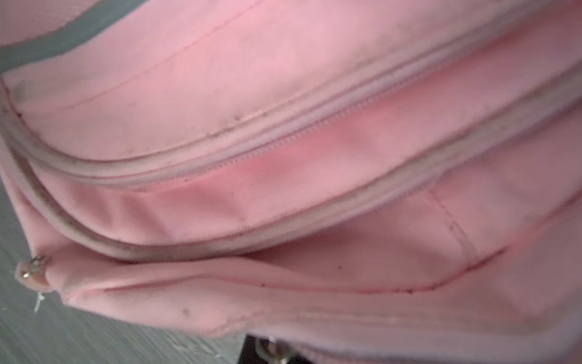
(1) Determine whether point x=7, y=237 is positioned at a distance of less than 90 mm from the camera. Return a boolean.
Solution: false
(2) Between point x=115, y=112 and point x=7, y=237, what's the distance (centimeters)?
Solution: around 18.7 cm
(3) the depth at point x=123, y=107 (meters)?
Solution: around 0.098 m
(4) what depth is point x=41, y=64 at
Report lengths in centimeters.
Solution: around 10.6 cm
